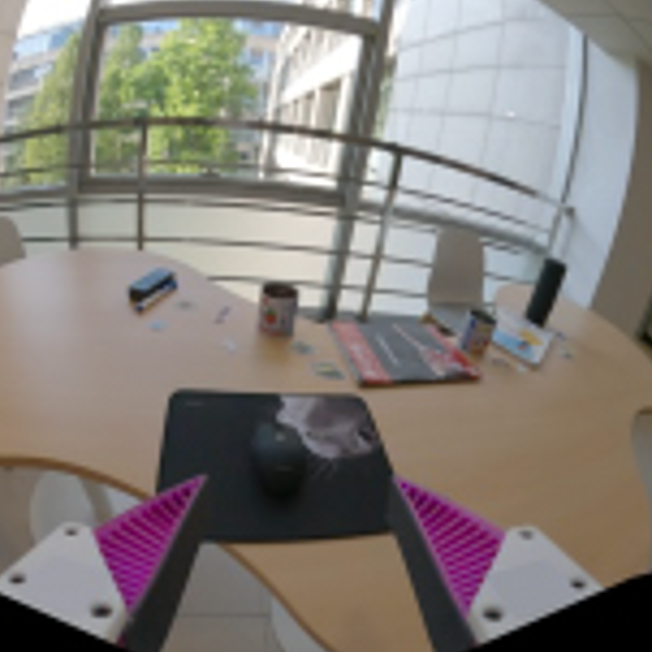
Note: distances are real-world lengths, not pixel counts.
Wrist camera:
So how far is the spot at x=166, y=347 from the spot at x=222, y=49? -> 168.1cm.
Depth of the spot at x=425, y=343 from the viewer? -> 79.4cm.
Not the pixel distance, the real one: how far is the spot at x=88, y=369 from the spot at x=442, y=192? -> 205.1cm.
